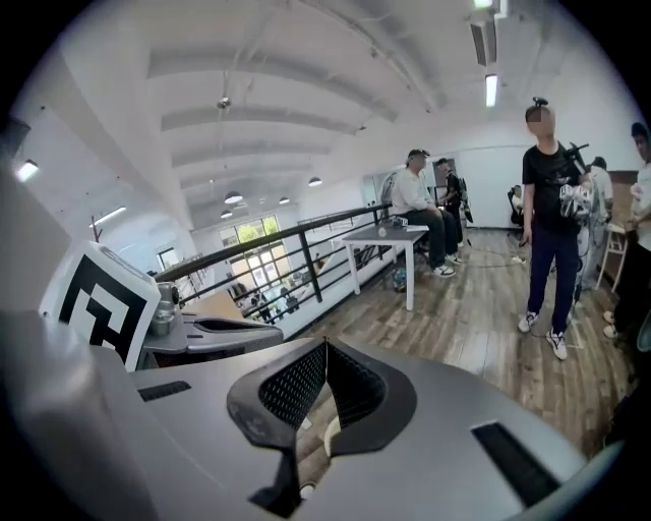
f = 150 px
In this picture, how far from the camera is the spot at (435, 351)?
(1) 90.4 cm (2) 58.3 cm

(1) 90.4 cm

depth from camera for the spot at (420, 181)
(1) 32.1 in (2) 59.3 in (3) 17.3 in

(2) 59.3 in

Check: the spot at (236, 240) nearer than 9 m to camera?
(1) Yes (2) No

(1) Yes

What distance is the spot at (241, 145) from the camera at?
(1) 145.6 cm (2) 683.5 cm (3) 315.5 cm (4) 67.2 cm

(3) 315.5 cm

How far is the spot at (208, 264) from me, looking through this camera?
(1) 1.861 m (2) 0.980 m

(2) 0.980 m

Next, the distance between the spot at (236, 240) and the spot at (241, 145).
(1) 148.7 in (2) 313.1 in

(1) 148.7 in

